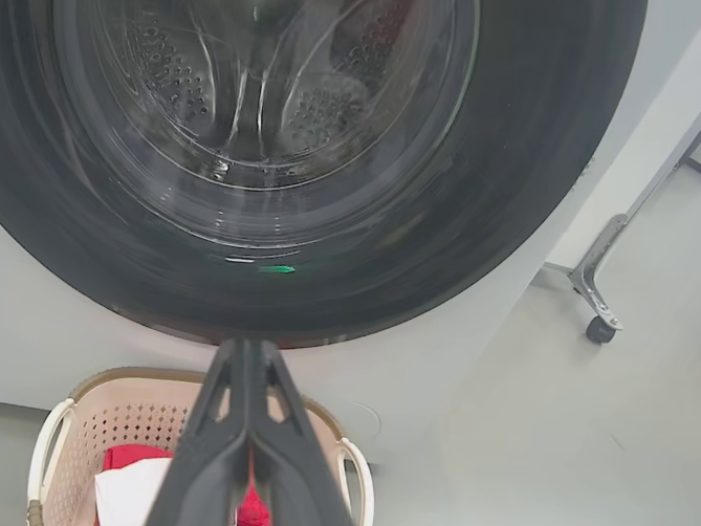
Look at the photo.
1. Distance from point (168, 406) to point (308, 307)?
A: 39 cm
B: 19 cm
B: 19 cm
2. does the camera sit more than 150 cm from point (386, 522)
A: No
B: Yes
A: No
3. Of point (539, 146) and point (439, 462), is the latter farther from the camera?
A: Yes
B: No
A: Yes
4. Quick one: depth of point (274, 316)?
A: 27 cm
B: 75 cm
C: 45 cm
C: 45 cm
